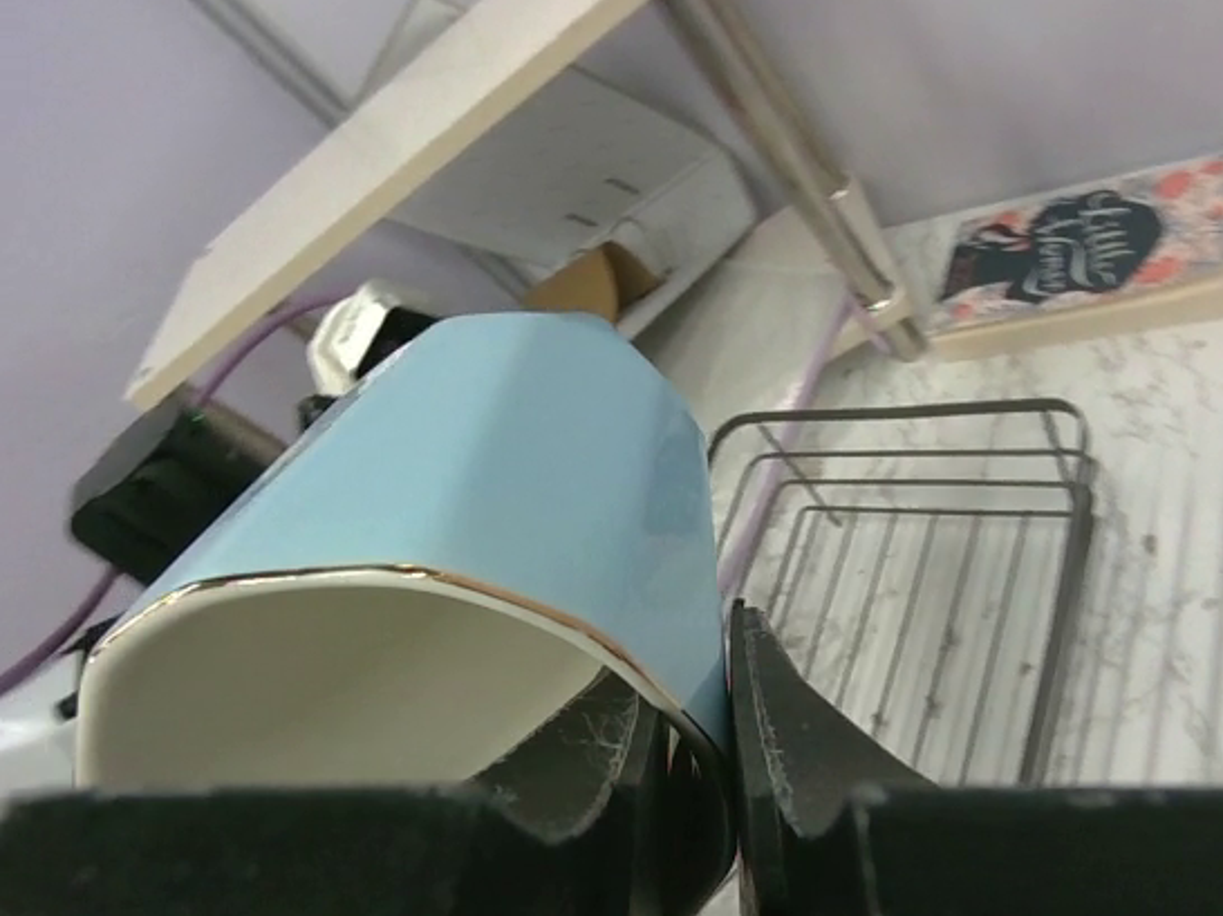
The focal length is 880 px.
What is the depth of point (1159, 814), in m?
0.034
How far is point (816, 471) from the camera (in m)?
0.684
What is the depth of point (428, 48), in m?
0.651
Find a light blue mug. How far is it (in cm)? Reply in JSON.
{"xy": [484, 534], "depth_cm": 9.7}
